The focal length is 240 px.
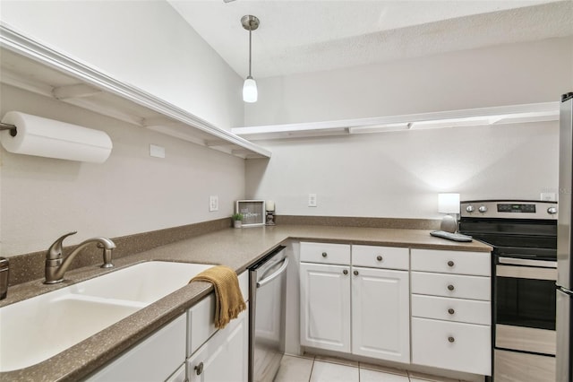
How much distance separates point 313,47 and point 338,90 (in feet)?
1.60

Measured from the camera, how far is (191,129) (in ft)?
4.81

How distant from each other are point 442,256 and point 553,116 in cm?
141

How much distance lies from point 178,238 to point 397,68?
7.59 feet

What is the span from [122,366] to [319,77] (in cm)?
249

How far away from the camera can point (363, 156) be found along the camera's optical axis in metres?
2.29

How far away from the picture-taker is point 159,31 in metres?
1.47

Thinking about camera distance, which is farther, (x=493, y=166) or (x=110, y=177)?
(x=493, y=166)

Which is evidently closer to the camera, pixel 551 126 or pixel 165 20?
pixel 165 20

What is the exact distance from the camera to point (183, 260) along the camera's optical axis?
1.15 meters

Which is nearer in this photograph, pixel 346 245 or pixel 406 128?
pixel 346 245

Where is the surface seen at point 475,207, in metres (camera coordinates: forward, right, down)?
(1.89, 1.47, 0.13)

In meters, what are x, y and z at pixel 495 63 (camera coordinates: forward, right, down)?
(2.00, 1.72, -1.05)

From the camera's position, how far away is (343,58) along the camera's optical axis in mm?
2182

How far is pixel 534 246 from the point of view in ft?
5.36

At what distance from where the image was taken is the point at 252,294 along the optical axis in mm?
1203

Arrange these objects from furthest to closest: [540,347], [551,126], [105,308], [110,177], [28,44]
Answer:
1. [551,126]
2. [540,347]
3. [110,177]
4. [105,308]
5. [28,44]

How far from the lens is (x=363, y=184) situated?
7.48 ft

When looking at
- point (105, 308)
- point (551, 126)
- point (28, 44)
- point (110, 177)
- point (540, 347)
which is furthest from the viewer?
point (551, 126)

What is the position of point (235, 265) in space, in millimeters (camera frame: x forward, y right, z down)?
(1083, -229, 333)

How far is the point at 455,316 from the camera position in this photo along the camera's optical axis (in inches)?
60.6

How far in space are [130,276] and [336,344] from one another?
143 centimetres

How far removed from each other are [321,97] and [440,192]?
1.39 metres
